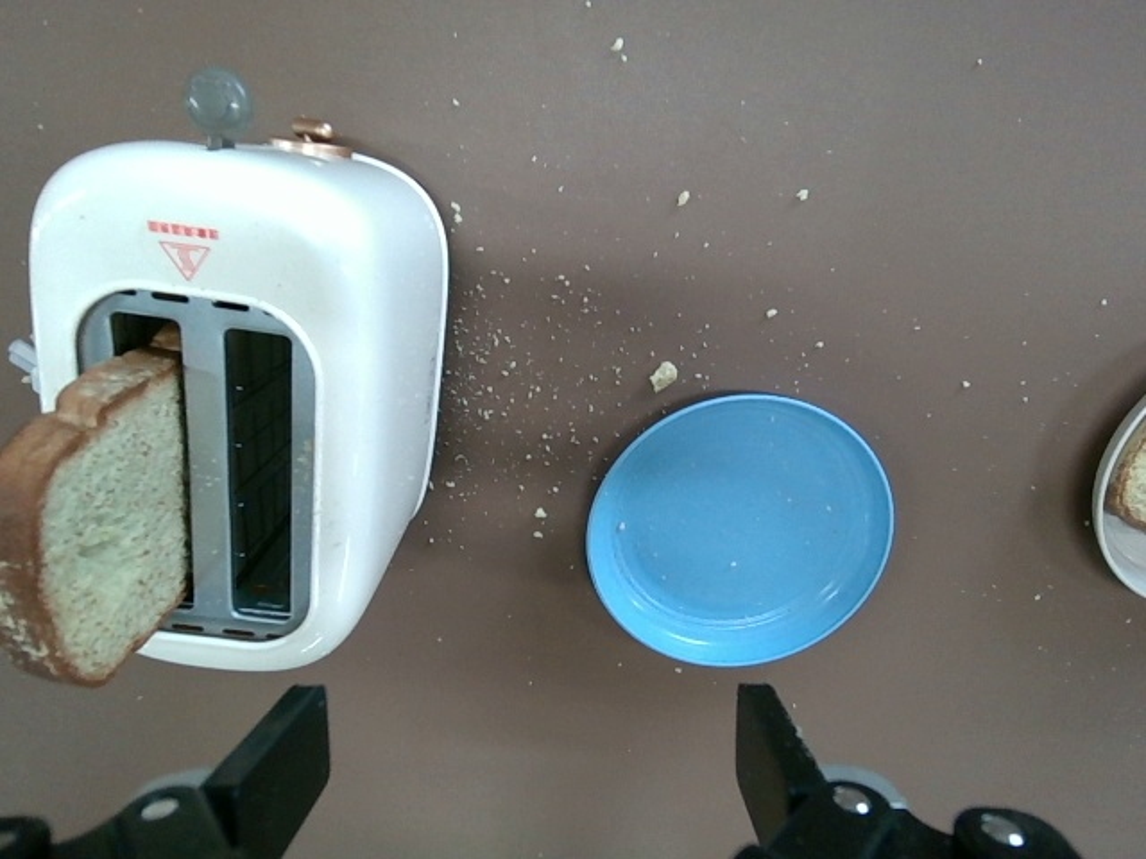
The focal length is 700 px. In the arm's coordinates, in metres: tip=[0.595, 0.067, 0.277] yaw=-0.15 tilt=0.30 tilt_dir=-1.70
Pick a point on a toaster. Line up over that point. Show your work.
Toaster: at (292, 251)
Where the gripper would land: (557, 365)
Error right in the picture ≈ -0.088 m
Error up in the picture ≈ 0.090 m
Picture right, in the arm's axes = (cos(yaw), sin(yaw)) = (cos(-0.15), sin(-0.15)) = (0.989, -0.149)
Picture up, in the arm's axes = (-sin(yaw), cos(yaw)) = (0.149, 0.989)
Move = error right × picture right + error up × picture up = -0.088 × (0.989, -0.149) + 0.090 × (0.149, 0.989) = (-0.074, 0.102) m
Goal = tip + move = (0.595, 0.067) + (-0.074, 0.102) = (0.521, 0.169) m
Distance to move = √((-0.074)² + 0.102²) = 0.126 m
Already lined up (within 0.02 m)? 0.126 ≥ 0.02, so no
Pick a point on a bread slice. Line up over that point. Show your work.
Bread slice: at (94, 475)
Where the gripper would land: (557, 365)
Error right in the picture ≈ -0.148 m
Error up in the picture ≈ 0.026 m (measured in the arm's xy plane; from this camera angle, the point appears below the landing spot)
Picture right, in the arm's axes = (cos(yaw), sin(yaw)) = (cos(-0.15), sin(-0.15)) = (0.989, -0.149)
Picture up, in the arm's axes = (-sin(yaw), cos(yaw)) = (0.149, 0.989)
Move = error right × picture right + error up × picture up = -0.148 × (0.989, -0.149) + 0.026 × (0.149, 0.989) = (-0.142, 0.048) m
Goal = tip + move = (0.595, 0.067) + (-0.142, 0.048) = (0.453, 0.115) m
Distance to move = √((-0.142)² + 0.048²) = 0.150 m
Already lined up (within 0.02 m)? 0.150 ≥ 0.02, so no
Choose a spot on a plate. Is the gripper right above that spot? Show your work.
Plate: at (742, 523)
Where the gripper would land: (557, 365)
Error right in the picture ≈ 0.120 m
Error up in the picture ≈ -0.109 m
Picture right, in the arm's axes = (cos(yaw), sin(yaw)) = (cos(-0.15), sin(-0.15)) = (0.989, -0.149)
Picture up, in the arm's axes = (-sin(yaw), cos(yaw)) = (0.149, 0.989)
Move = error right × picture right + error up × picture up = 0.120 × (0.989, -0.149) + (-0.109) × (0.149, 0.989) = (0.102, -0.126) m
Goal = tip + move = (0.595, 0.067) + (0.102, -0.126) = (0.697, -0.059) m
Distance to move = √(0.102² + (-0.126)²) = 0.162 m
Lined up (within 0.02 m)? 0.162 ≥ 0.02, so no
